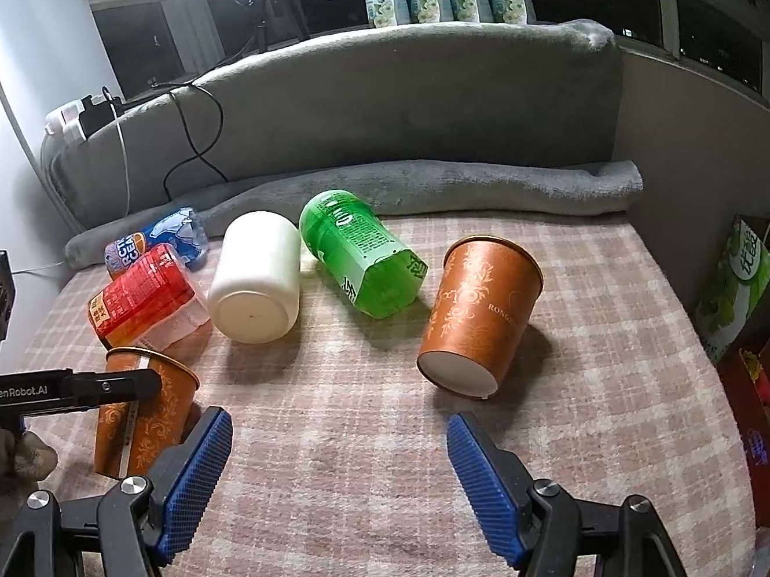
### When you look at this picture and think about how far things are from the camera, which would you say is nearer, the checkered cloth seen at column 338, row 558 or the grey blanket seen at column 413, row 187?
The checkered cloth is closest.

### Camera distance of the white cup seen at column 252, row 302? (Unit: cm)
The white cup seen at column 252, row 302 sits about 24.9 centimeters away.

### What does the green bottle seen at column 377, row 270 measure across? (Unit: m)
Maybe 0.054 meters.

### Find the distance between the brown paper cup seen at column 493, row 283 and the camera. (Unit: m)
I'd estimate 0.193 meters.

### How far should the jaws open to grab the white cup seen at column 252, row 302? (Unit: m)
Probably around 0.064 meters.

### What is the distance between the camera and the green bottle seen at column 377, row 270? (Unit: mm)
Depth: 242 millimeters.

